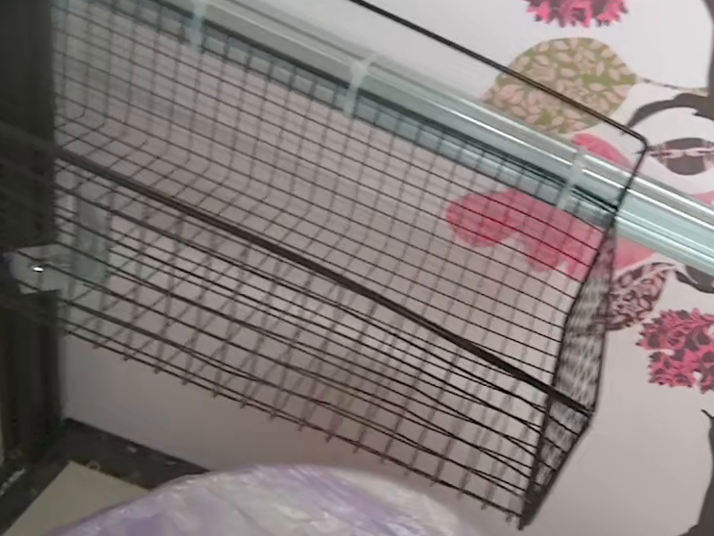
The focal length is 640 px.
From where this photo was taken, how far away is point (676, 243)? Give it in centimeters. Just the number.

35.0

Where along the depth axis is point (388, 60), counting from the camera? Give it in centimeters. Just the number.

39.8

How much distance separates the camera from point (54, 475)? Give it in centimeters. Just the number.

68.6

Looking at this photo, is point (487, 36) farther from the camera than point (709, 368)? True or false?

False

